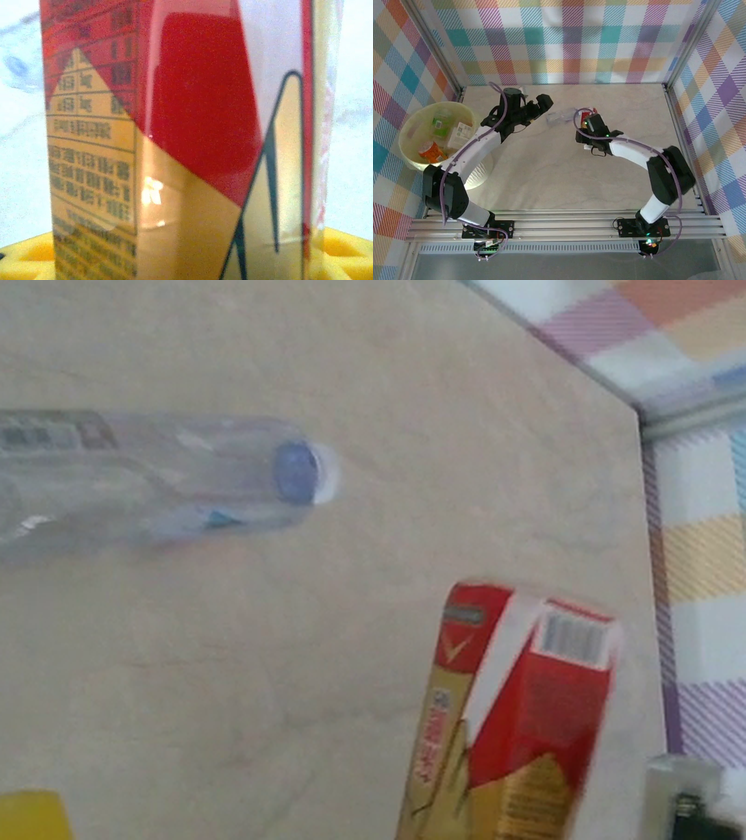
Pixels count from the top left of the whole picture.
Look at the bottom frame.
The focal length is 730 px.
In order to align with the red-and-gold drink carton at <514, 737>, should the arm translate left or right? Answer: Right
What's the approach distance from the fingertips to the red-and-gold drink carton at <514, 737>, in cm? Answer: 14.4 cm
